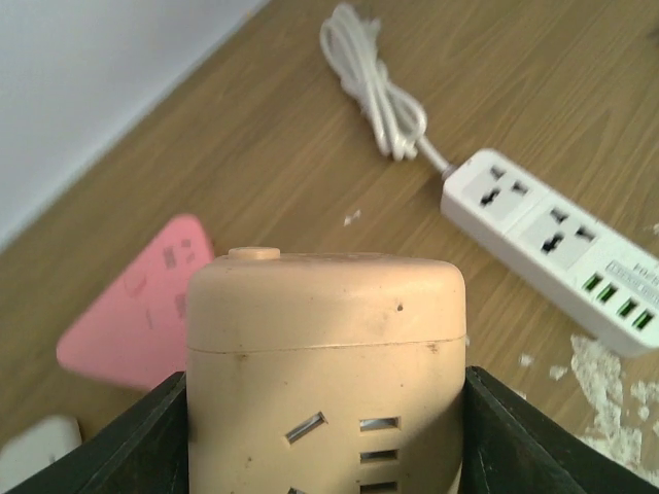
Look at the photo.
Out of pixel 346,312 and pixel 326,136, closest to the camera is pixel 346,312.
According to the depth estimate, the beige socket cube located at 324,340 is 0.07m from the camera.
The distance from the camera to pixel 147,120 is 0.42m.
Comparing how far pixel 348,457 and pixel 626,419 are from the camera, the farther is pixel 626,419.
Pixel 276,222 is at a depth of 0.34m.
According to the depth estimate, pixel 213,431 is 0.07m from the camera.
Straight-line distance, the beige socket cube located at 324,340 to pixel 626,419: 0.25m.
